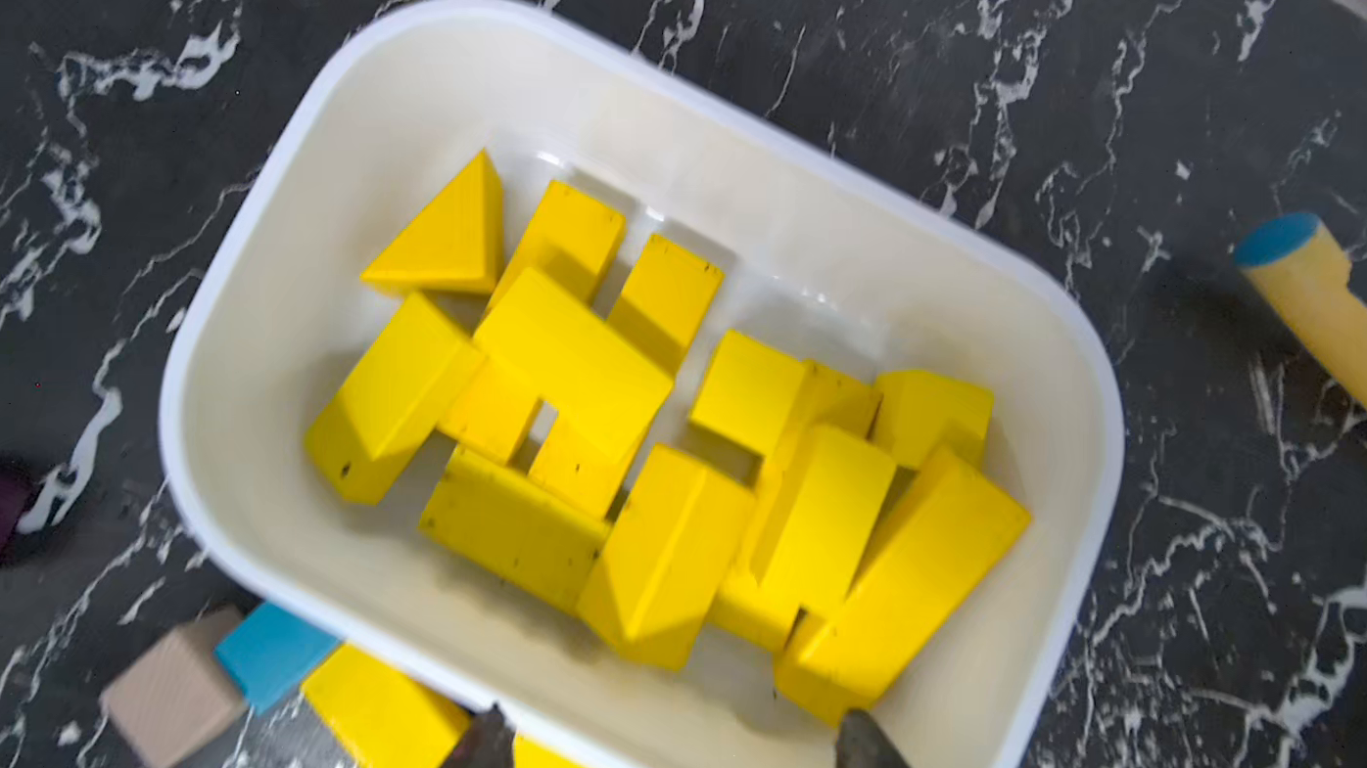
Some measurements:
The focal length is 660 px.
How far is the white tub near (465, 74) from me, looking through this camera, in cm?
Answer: 20 cm
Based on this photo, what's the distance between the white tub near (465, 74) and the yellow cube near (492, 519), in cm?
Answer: 13 cm
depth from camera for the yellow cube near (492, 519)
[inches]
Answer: 9 in
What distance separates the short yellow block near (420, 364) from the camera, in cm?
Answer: 21 cm
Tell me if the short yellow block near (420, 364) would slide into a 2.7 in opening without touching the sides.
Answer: yes
